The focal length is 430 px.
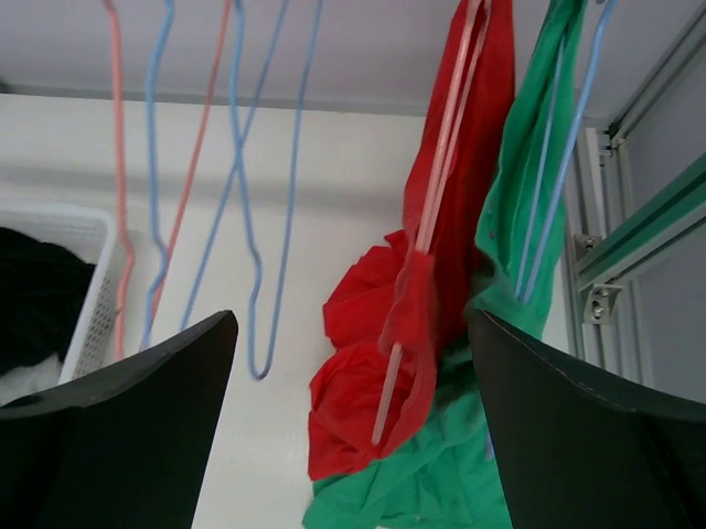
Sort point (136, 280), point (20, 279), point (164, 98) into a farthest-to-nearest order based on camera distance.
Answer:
1. point (164, 98)
2. point (136, 280)
3. point (20, 279)

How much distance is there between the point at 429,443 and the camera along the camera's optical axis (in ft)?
1.497

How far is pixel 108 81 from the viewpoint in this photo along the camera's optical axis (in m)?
0.757

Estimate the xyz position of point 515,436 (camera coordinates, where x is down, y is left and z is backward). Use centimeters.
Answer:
(4.2, -4.1, -10.8)

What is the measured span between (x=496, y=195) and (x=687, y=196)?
148 mm

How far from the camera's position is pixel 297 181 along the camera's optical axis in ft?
2.199

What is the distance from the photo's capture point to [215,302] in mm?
606

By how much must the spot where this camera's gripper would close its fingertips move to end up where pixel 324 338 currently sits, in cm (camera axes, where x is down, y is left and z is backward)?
(7.5, 3.8, -42.9)

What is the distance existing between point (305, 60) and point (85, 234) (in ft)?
1.336

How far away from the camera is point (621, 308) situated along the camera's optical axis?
53.7cm

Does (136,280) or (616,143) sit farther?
(616,143)

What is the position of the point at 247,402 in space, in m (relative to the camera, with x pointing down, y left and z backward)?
(0.171, 0.138, -0.554)

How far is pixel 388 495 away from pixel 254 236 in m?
0.393

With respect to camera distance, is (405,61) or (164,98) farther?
(164,98)

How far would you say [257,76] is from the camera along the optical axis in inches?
27.63

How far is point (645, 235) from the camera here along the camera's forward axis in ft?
1.314

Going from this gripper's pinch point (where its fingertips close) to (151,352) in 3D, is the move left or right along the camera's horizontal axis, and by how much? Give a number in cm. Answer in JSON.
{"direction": "left", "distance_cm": 4.8}

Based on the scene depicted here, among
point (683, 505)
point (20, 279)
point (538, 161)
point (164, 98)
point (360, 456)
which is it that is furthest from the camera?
point (164, 98)

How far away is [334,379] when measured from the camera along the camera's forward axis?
50.6cm

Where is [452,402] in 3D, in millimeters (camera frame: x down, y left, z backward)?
(112, -83, -364)

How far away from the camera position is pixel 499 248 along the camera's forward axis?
0.384 m

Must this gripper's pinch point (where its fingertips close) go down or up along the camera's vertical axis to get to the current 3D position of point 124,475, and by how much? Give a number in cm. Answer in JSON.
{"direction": "down", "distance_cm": 2.1}

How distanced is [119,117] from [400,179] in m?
0.490

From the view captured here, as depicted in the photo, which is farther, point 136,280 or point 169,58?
point 169,58

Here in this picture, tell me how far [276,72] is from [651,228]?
0.569 metres

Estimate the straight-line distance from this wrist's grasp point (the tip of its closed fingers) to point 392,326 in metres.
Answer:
0.078

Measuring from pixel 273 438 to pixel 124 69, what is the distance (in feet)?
2.134
